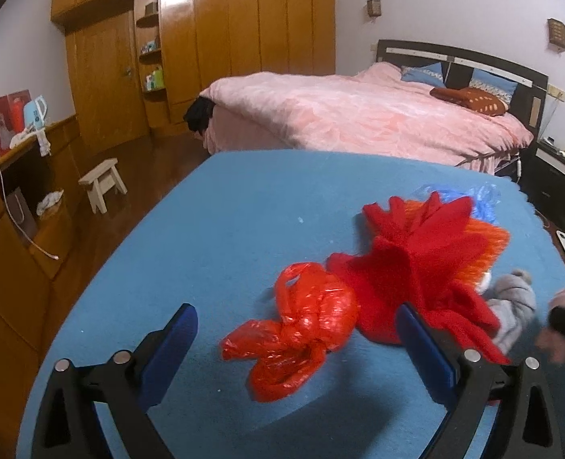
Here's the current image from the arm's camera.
Query: What distance is the spot at column 128, row 324 from the camera at?
A) 1282 mm
B) 645 mm
C) 325 mm
D) 164 mm
Result: D)
Query: Is the separation between the blue table cover at column 216, row 233 and the camera under 580 mm?
A) Yes
B) No
Result: A)
Query: How far does the camera sit from the wooden wardrobe at column 224, row 40?
A) 1143 mm
B) 2147 mm
Result: B)
Query: Estimate the distance that separates the crumpled red plastic bag at column 296, row 334 and the wooden wardrobe at column 224, row 40.
A) 5868 mm
B) 3074 mm
Result: B)
Query: How far away does the pink-covered bed at column 369, row 116 sit from the point where this was shot?
A) 1548 mm
B) 552 mm
C) 330 mm
D) 925 mm
Result: B)
Query: What's the camera's distance to the blue plastic bag at column 483, row 197?
A) 224 mm
B) 155 mm
Result: A)
Query: Tell me: the small stool at column 103, row 181 or the crumpled red plastic bag at column 296, row 334, which is nearer the camera?
A) the crumpled red plastic bag
B) the small stool
Result: A)
Query: Is the spot at column 290, row 132 in front of the red cloth at column 413, row 265, as seen from the camera?
A) Yes
B) No
Result: B)
